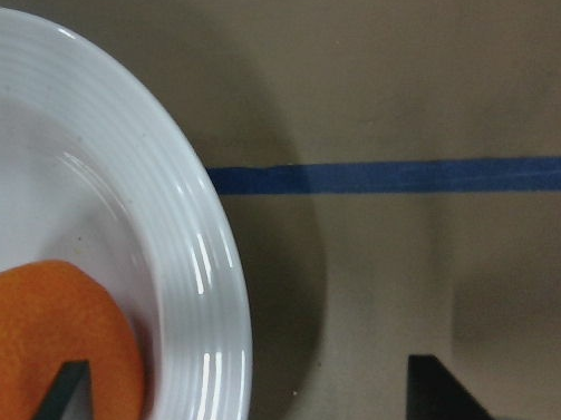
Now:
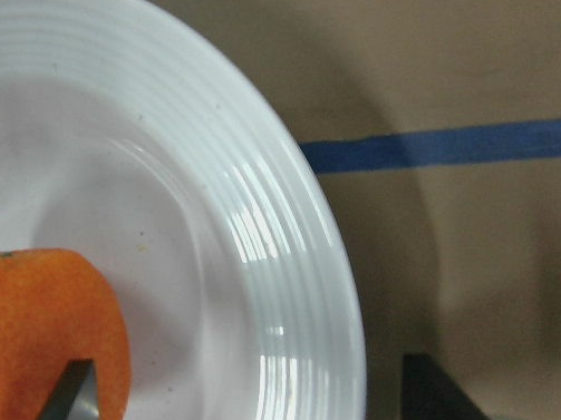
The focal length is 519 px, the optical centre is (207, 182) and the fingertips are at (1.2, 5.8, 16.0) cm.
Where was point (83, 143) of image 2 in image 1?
[28, 154]
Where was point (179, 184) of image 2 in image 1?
[110, 196]
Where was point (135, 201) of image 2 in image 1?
[73, 209]
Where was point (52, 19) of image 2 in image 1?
[10, 48]
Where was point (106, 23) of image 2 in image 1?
[57, 58]
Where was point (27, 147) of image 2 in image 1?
out of view
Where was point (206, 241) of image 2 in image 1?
[132, 248]
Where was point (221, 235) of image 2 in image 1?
[144, 244]
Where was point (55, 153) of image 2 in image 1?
[3, 162]
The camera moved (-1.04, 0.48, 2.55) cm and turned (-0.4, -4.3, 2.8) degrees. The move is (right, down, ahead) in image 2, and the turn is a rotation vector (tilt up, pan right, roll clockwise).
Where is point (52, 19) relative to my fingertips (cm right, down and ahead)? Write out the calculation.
Same point in image 1: (10, 48)
Lens distortion: small
Corrected for the turn = (10, 48) rotated by (0.4, 4.3, -2.8) degrees = (47, 56)
Shift in y = 56 - 19 = 37 px
Pixels from centre = 56 - 182 = -126 px
Depth = (focal length * move down - pixels from centre * move ahead) / shift = (519 * 0.48 - (-126) * 2.55) / 37 = (249.12 - (-321.3)) / 37 = 570.42 / 37 = 15.4 cm
Right of the camera = (x - centre x) * depth / focal length = (52 - 207) * 15.4 / 519 = -4.6 cm
Down from the camera = (y - centre y) * depth / focal length = (19 - 182) * 15.4 / 519 = -4.8 cm
From the fingertips = (right, down, depth) - fingertips = (-4.6, -4.8, 15.4) - (1.2, 5.8, 16.0) = (-5.8, -10.6, -0.6) cm
Would the fingertips close on that exact spot? no
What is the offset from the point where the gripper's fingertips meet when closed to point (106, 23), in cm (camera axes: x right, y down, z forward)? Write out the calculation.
Same point in image 1: (57, 58)
Lens distortion: small
Corrected for the turn = (57, 58) rotated by (0.4, 4.3, -2.8) degrees = (92, 63)
Shift in y = 63 - 23 = 40 px
Pixels from centre = 63 - 182 = -119 px
Depth = (focal length * move down - pixels from centre * move ahead) / shift = (519 * 0.48 - (-119) * 2.55) / 40 = (249.12 - (-303.45)) / 40 = 552.57 / 40 = 13.8 cm
Right of the camera = (x - centre x) * depth / focal length = (106 - 207) * 13.8 / 519 = -2.7 cm
Down from the camera = (y - centre y) * depth / focal length = (23 - 182) * 13.8 / 519 = -4.2 cm
From the fingertips = (right, down, depth) - fingertips = (-2.7, -4.2, 13.8) - (1.2, 5.8, 16.0) = (-3.9, -10.0, -2.2) cm
Would the fingertips close on that exact spot? no
